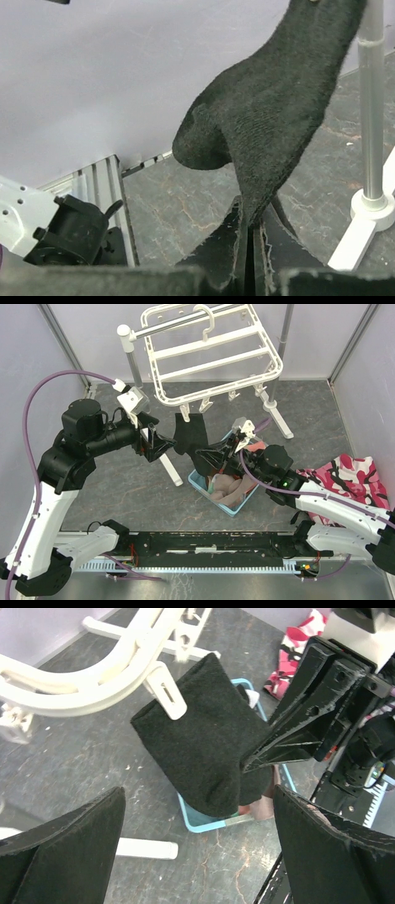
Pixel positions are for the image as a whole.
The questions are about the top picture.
Which has the lower depth value, the sock at (270, 101) or the point at (2, 137)?

The sock at (270, 101)

I need to know: is the point at (310, 198) nearer the camera than the point at (166, 115) is? Yes or no?

Yes

Answer this for the image: the point at (123, 259) closer to the camera than the point at (315, 36)? Yes or no?

No

Estimate how far from the lens the point at (26, 155) is. In inches, please.

29.3 inches

I'd like the distance from the camera to the point at (184, 147). In inches, please.

6.5 inches

How far is the sock at (270, 101) away from the point at (184, 147)? In inches, please.

2.4 inches

